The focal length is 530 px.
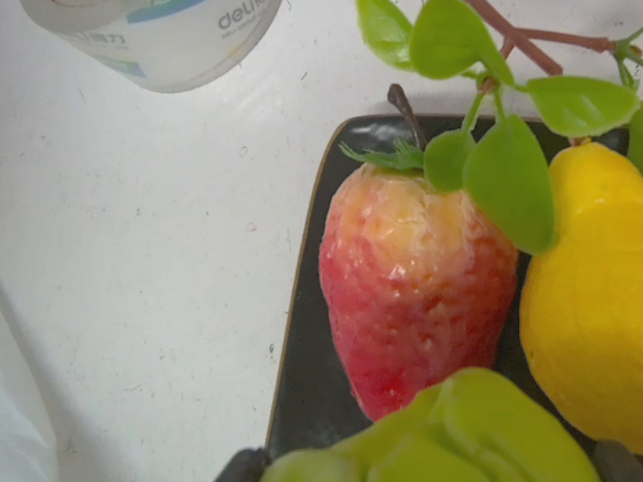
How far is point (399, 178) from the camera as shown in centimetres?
13.1

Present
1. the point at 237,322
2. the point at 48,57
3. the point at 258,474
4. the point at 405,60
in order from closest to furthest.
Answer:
the point at 258,474
the point at 405,60
the point at 237,322
the point at 48,57

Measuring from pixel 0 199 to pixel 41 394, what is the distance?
0.09m

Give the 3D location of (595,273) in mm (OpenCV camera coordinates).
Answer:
(59, 6, 109)

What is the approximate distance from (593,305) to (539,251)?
0.02 m

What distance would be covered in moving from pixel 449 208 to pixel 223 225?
0.12 meters

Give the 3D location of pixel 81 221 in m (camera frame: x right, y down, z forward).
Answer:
(-0.104, -0.010, 0.248)

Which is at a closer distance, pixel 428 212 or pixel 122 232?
pixel 428 212

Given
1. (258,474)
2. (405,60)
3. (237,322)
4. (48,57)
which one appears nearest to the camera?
(258,474)

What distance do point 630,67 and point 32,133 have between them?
0.27m

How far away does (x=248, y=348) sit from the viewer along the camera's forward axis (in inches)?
8.01

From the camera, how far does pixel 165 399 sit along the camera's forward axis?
0.700 ft

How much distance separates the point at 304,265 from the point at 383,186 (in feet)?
0.19

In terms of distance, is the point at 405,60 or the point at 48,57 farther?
the point at 48,57

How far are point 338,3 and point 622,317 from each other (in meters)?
0.17

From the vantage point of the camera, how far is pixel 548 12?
0.586 feet

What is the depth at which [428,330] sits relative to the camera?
0.428ft

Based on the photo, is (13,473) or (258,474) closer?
(258,474)

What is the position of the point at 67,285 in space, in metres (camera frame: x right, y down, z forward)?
(-0.106, 0.016, 0.244)

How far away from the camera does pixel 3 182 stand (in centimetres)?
27.3

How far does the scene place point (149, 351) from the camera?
0.22 metres

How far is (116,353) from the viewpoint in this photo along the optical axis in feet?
0.74

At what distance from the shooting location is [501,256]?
0.13 meters
